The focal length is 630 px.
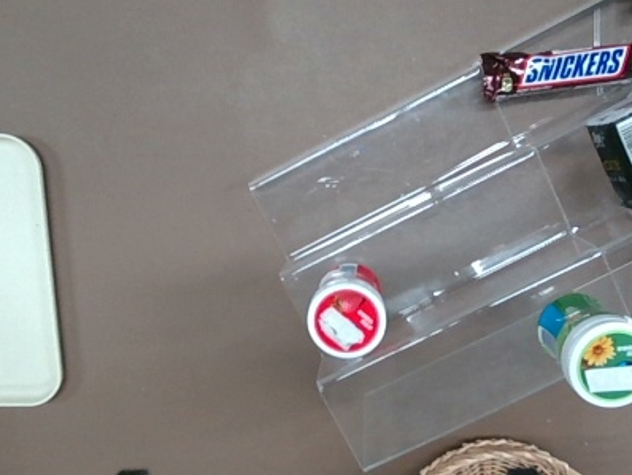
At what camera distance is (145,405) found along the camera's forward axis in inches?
24.59

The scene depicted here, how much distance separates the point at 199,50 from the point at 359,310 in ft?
0.97

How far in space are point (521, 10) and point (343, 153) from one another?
0.20 metres

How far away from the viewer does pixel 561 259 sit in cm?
55.4

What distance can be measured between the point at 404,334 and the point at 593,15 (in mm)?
317

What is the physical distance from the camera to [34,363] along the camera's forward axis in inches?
24.70

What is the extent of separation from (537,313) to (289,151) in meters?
0.26

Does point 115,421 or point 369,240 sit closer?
point 369,240

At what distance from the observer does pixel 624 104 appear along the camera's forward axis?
460 millimetres

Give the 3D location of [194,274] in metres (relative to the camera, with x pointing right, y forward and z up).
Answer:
(-0.112, 0.598, -0.034)

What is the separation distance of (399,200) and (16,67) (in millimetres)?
355

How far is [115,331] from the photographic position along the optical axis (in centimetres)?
61.5

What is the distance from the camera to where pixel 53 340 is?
620 millimetres

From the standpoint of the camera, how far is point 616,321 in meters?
0.33

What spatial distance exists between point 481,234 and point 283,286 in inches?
7.48

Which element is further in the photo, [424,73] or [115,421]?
[115,421]

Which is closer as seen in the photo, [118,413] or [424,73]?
[424,73]

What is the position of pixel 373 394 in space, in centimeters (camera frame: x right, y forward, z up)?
(5.3, 56.7, -14.3)

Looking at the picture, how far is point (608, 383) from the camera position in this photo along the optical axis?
337mm

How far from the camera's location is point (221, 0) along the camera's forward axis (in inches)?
22.03

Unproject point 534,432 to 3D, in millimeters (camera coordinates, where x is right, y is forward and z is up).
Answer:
(212, 591, -190)
